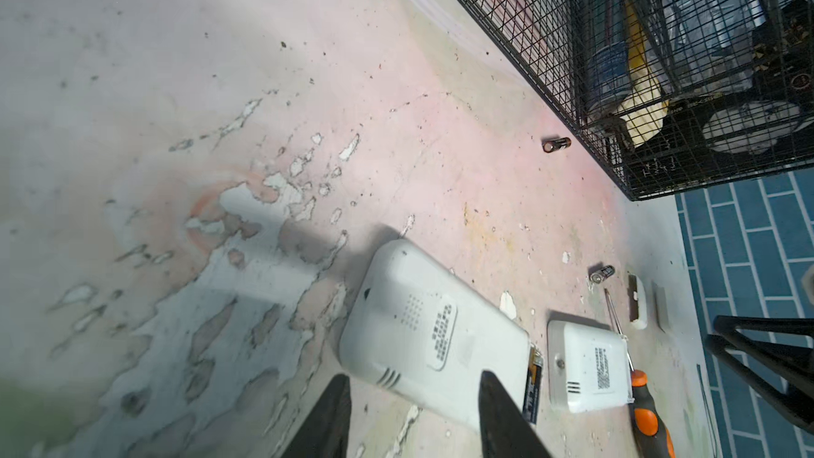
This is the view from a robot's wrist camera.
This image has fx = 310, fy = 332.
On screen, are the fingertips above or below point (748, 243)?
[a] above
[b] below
[b] below
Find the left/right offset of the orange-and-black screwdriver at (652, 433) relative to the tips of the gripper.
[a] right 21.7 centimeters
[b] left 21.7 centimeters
[a] right 21.7 centimeters
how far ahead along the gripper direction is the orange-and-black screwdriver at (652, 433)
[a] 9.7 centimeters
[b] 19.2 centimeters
[a] 9.7 centimeters
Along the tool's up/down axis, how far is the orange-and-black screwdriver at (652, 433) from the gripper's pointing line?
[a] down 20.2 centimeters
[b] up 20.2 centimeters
[a] down 20.2 centimeters
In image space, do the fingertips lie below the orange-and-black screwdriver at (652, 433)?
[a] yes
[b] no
[b] no
